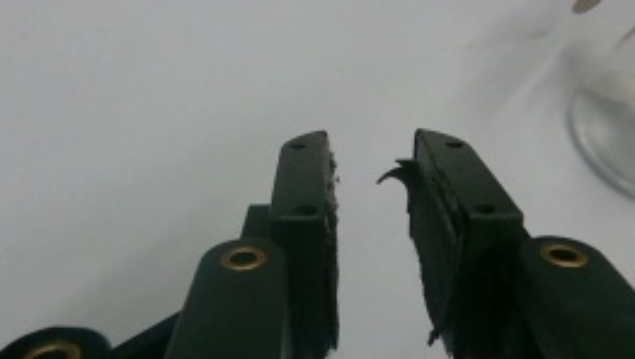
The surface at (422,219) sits 10cm from the camera.
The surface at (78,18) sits 22cm from the camera.
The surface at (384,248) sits 20cm from the camera.
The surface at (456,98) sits 25cm from the camera.
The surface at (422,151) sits 11cm from the camera.
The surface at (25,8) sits 22cm from the camera.
